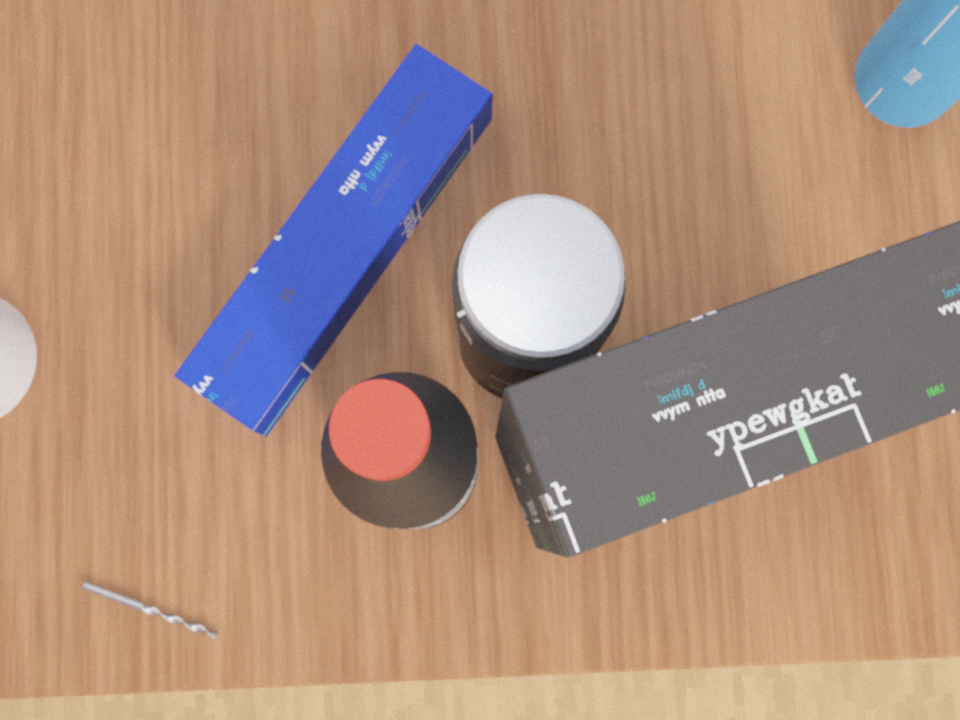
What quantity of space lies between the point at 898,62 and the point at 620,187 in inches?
5.70

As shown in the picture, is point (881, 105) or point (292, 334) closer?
point (292, 334)

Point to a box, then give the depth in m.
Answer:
(338, 241), 0.558 m

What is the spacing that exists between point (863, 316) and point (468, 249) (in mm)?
148

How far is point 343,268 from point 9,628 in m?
0.241

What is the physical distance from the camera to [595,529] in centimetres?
37.0

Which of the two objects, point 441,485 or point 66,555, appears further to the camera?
point 66,555

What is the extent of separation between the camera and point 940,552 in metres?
0.575

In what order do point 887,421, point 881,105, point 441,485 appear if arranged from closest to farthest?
point 887,421
point 441,485
point 881,105

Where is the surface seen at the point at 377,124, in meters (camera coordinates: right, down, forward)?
(-0.050, -0.115, 0.566)

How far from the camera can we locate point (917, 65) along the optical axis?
1.771 ft

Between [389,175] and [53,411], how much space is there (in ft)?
0.678

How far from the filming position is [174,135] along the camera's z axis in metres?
0.605

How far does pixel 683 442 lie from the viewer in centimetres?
37.4

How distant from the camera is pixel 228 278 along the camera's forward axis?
0.594m

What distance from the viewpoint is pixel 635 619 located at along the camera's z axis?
570 millimetres

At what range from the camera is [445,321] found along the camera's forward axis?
59.1 cm

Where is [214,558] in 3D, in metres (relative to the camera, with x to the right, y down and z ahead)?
(-0.131, 0.098, 0.574)
